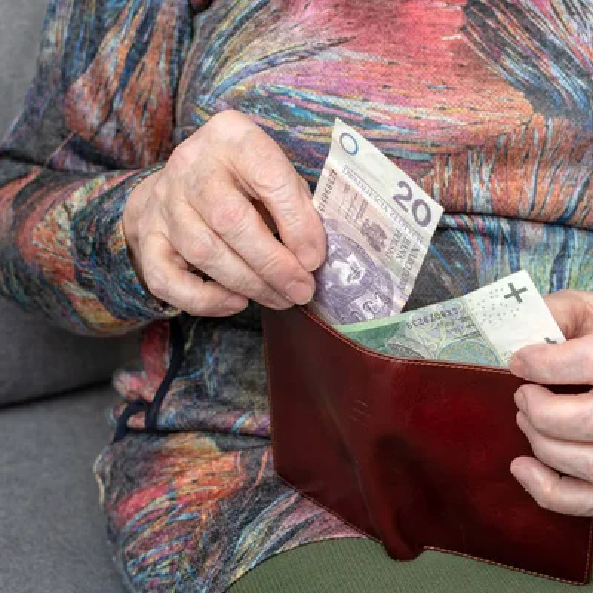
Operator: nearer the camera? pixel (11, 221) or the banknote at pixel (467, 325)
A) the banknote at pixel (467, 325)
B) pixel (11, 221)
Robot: A) the banknote at pixel (467, 325)
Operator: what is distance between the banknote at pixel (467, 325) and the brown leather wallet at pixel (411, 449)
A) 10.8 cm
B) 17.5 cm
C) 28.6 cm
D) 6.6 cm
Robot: D) 6.6 cm
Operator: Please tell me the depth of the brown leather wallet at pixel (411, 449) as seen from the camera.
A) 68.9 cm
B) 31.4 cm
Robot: A) 68.9 cm
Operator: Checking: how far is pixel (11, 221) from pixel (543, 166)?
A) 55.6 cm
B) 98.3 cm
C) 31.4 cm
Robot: C) 31.4 cm
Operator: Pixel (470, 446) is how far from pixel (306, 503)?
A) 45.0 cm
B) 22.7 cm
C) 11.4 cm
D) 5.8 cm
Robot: C) 11.4 cm
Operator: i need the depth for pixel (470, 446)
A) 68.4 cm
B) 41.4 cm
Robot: A) 68.4 cm
